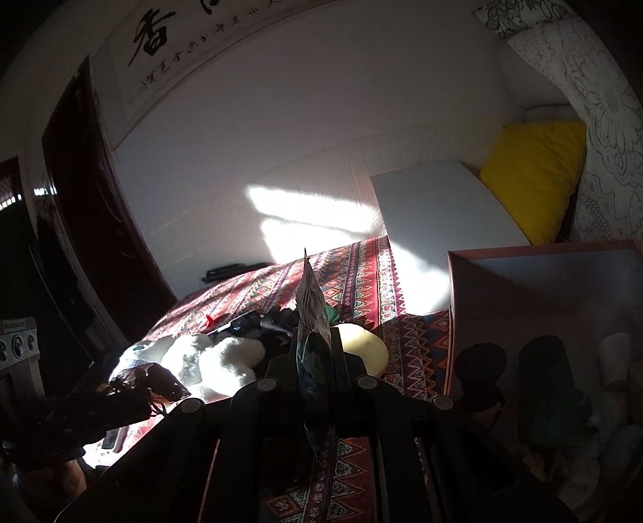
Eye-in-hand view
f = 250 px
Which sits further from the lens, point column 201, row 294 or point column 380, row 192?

Point column 201, row 294.

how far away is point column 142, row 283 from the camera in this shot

Approximately 1496 millimetres.

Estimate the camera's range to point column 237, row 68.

Approximately 625 millimetres.

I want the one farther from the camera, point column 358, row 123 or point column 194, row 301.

Point column 194, row 301.

